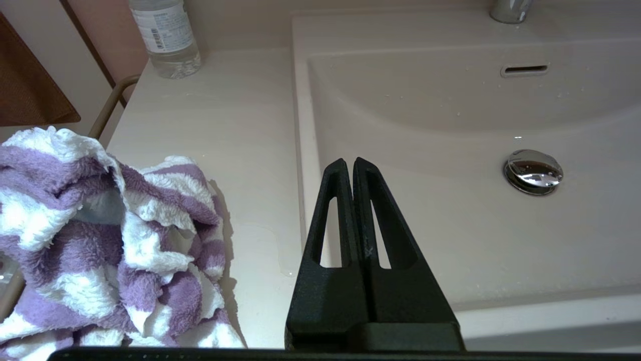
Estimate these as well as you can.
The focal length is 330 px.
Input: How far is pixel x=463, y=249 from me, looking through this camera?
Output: About 34.7 centimetres.
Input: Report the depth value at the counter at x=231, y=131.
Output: About 41.5 centimetres.
